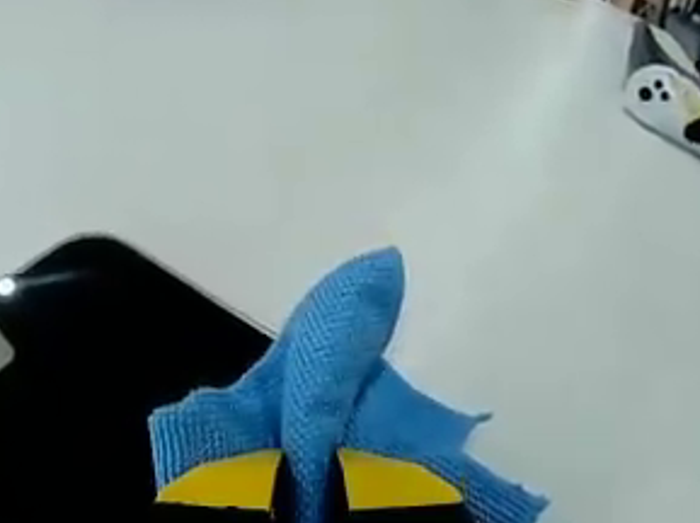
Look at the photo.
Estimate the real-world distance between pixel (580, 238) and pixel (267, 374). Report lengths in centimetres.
Approx. 19.6 centimetres.
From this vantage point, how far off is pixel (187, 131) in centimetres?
Approx. 24.8 centimetres.
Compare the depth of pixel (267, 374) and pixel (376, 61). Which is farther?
Pixel (376, 61).
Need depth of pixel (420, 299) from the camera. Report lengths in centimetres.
Approx. 19.8 centimetres.
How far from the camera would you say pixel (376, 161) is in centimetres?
Approx. 26.4 centimetres.
